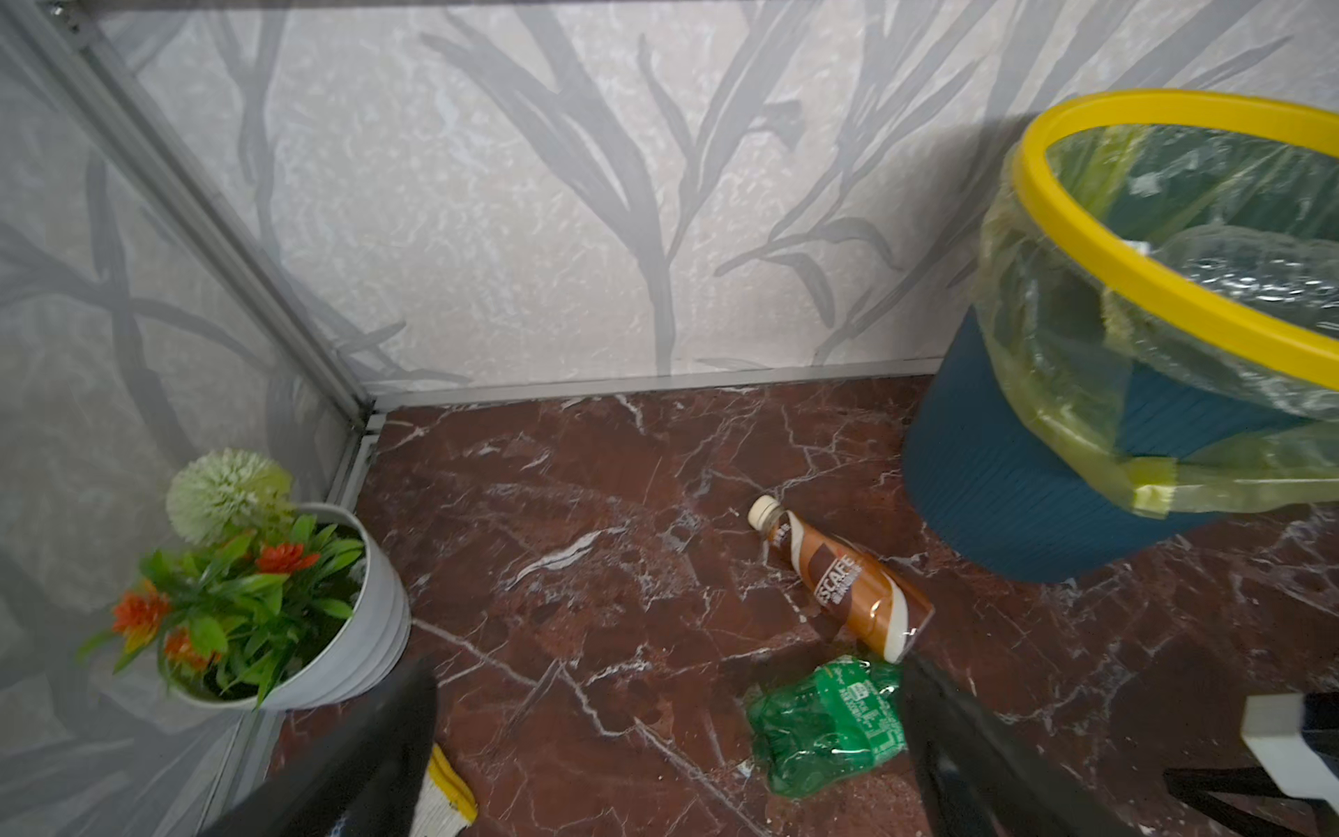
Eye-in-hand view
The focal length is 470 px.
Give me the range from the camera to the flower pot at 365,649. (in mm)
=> 339mm
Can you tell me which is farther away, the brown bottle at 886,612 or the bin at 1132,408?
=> the brown bottle
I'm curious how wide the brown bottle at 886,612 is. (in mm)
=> 52mm
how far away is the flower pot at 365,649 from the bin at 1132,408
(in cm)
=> 51.4cm
